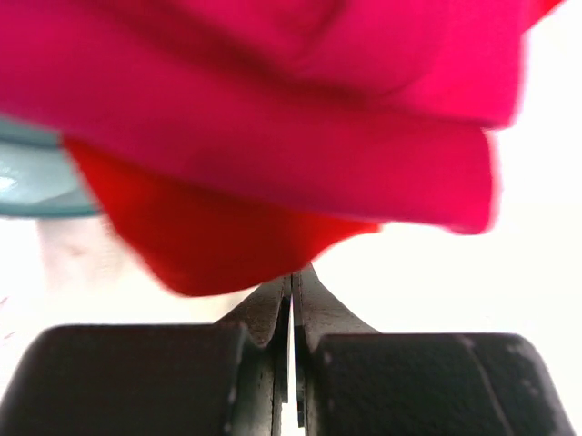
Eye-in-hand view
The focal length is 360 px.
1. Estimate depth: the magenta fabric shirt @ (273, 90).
Approx. 6.6 cm.
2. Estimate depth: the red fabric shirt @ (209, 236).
Approx. 8.0 cm.
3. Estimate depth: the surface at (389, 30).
Approx. 6.3 cm.
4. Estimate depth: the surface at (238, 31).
Approx. 6.2 cm.
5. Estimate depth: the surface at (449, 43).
Approx. 6.9 cm.
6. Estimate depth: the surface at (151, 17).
Approx. 6.4 cm.
